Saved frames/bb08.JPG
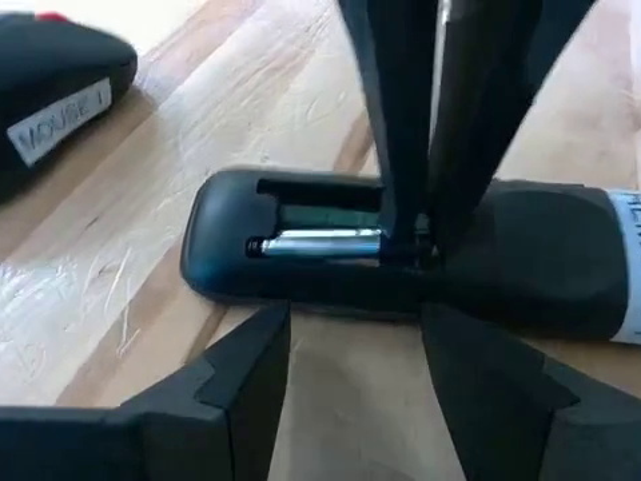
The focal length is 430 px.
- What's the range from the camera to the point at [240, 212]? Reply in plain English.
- The camera's distance to the point at [240, 212] comes out to 11.8cm.
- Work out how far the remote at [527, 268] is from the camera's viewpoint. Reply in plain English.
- The depth at the remote at [527, 268] is 11.0cm.
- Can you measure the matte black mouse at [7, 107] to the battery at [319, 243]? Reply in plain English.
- As the crow flies, the matte black mouse at [7, 107] to the battery at [319, 243] is 10.9cm.
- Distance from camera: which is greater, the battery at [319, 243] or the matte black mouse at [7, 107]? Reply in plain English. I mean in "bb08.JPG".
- From the camera's viewpoint, the farther of the battery at [319, 243] and the matte black mouse at [7, 107] is the matte black mouse.
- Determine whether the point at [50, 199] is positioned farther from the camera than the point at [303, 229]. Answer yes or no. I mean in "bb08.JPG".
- Yes.
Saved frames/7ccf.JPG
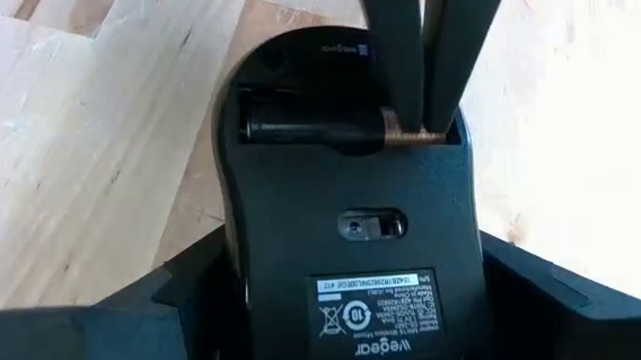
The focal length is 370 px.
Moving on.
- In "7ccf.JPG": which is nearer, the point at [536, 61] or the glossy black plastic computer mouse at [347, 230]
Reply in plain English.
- Weighing the point at [536, 61] against the glossy black plastic computer mouse at [347, 230] for camera distance, the nearer is the glossy black plastic computer mouse at [347, 230].
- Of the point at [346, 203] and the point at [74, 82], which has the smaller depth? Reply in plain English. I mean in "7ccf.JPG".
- Looking at the point at [346, 203] and the point at [74, 82], the camera sits closer to the point at [346, 203].
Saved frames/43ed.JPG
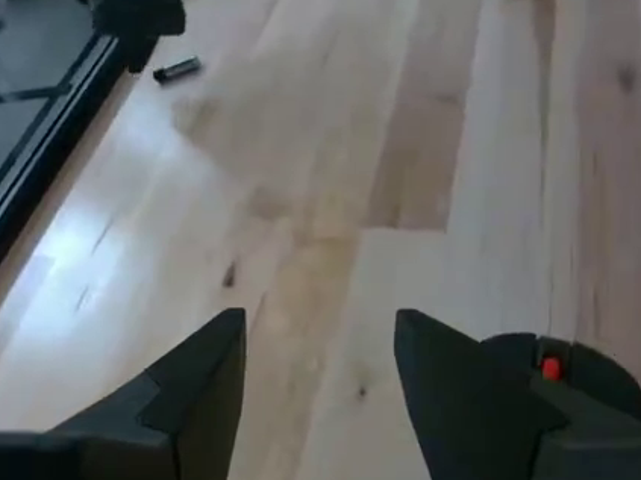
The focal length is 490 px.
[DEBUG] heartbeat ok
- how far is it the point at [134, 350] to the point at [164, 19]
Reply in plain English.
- The direct distance between the point at [134, 350] and the point at [164, 19] works out to 19.8cm.
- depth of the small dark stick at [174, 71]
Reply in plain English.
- Seen from the camera, the small dark stick at [174, 71] lies at a depth of 41.7cm.
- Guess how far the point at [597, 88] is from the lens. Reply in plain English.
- Along the camera's viewing axis, the point at [597, 88] is 27.6cm out.
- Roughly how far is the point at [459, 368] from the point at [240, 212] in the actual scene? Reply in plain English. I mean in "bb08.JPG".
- Between the point at [459, 368] and the point at [240, 212], the distance is 6.8cm.
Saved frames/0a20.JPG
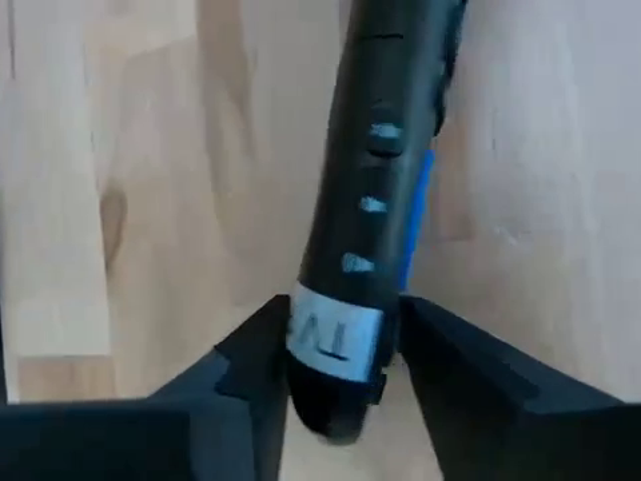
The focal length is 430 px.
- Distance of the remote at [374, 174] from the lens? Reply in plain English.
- The distance between the lens and the remote at [374, 174] is 8.0cm.
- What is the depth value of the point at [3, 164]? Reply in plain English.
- The z-distance from the camera to the point at [3, 164] is 14.4cm.
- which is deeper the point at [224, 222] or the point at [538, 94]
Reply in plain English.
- Given the point at [224, 222] and the point at [538, 94], the farther one from the lens is the point at [224, 222].
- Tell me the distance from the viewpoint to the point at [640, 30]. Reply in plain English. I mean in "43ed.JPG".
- The range from the camera to the point at [640, 30] is 28.9cm.
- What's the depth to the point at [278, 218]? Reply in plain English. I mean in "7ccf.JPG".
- The point at [278, 218] sits 7.2cm from the camera.
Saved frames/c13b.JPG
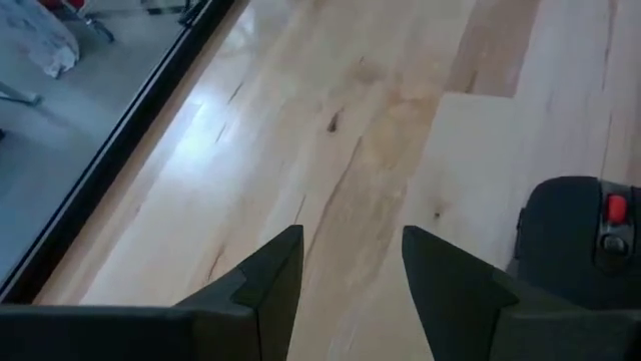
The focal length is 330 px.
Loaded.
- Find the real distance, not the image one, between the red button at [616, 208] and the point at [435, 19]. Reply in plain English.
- The red button at [616, 208] and the point at [435, 19] are 19.0cm apart.
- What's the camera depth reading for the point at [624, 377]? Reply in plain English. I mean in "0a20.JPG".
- The point at [624, 377] has a depth from the camera of 8.9cm.
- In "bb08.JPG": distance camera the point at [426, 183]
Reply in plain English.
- The estimated depth of the point at [426, 183] from the camera is 9.7cm.
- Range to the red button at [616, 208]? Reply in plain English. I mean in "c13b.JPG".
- The distance from the camera to the red button at [616, 208] is 13.2cm.
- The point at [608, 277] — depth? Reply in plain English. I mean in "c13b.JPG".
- The picture puts the point at [608, 277] at a depth of 12.0cm.
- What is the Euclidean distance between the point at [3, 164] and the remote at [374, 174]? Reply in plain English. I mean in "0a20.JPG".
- The distance of the point at [3, 164] from the remote at [374, 174] is about 13.4cm.
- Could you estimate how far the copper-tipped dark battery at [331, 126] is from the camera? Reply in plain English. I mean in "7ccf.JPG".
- The distance between the lens and the copper-tipped dark battery at [331, 126] is 7.8cm.
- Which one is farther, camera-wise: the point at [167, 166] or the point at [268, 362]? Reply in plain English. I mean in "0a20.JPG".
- Between the point at [268, 362] and the point at [167, 166], the one that lies farther from the camera is the point at [167, 166].
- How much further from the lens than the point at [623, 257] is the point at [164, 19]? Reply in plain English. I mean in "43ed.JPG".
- The depth gap between the point at [623, 257] and the farther point at [164, 19] is 6.5cm.
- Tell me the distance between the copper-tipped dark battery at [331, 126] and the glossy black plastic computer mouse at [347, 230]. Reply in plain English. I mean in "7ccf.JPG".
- As the crow flies, the copper-tipped dark battery at [331, 126] to the glossy black plastic computer mouse at [347, 230] is 2.2cm.
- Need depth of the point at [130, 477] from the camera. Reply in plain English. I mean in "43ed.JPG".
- The estimated depth of the point at [130, 477] from the camera is 4.4cm.
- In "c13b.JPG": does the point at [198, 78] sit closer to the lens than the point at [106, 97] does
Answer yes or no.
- Yes.
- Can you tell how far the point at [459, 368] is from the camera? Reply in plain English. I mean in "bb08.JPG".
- The point at [459, 368] lies at roughly 8.4cm from the camera.
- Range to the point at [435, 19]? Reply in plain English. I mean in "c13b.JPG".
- From where the picture was taken, the point at [435, 19] is about 25.6cm away.
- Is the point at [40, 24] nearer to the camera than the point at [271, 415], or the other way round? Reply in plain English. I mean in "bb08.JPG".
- Comparing the point at [271, 415] and the point at [40, 24], the smaller distance from the camera belongs to the point at [271, 415].
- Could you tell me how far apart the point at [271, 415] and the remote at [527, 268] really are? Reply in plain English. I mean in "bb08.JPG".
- The direct distance between the point at [271, 415] and the remote at [527, 268] works out to 7.2cm.
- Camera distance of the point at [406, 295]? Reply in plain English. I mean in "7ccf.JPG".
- Relative to the camera, the point at [406, 295] sits at a depth of 6.9cm.
